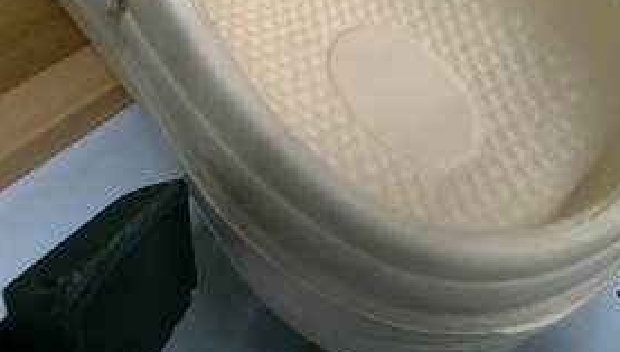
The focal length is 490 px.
> From this vantage point, how far off is the clog at pixel 395,124? Use cm. Answer in a sentence.
The distance from the camera to the clog at pixel 395,124 is 10.4 cm.
> Are the camera and point 151,229 more than 4 cm apart?
yes
> Find the depth of point 155,142. Use cm. Answer in a sentence.
The depth of point 155,142 is 14.5 cm.
> Compute the depth of point 585,41 in camera coordinates. Use cm. Answer in a sentence.
Point 585,41 is at a depth of 9.7 cm.
> How far apart are point 446,276 and the clog at pixel 395,124 in real space, point to point? Use cm. Tell me briefly.
Straight-line distance, point 446,276 to the clog at pixel 395,124: 5.0 cm.
> How far away does point 446,276 sit from the point where this was shot? Use cm. Answer in a sentence.
Point 446,276 lies at roughly 6.1 cm from the camera.
> Out of point 569,164 and point 126,151, which is closer in? Answer in a sentence.
Depth-wise, of point 569,164 and point 126,151, the nearer is point 569,164.
> distance from point 585,41 to point 569,164? Use cm. Answer in a sentence.
Point 569,164 lies at a distance from point 585,41 of about 2.8 cm.
